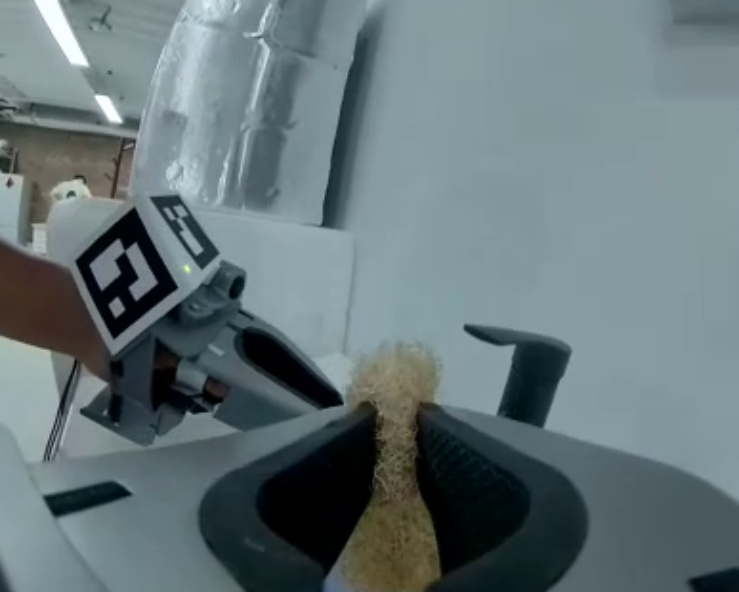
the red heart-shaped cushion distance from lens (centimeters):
not in this picture
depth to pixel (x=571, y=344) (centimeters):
26.6
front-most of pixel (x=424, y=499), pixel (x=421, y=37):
pixel (x=424, y=499)
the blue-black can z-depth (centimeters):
not in view
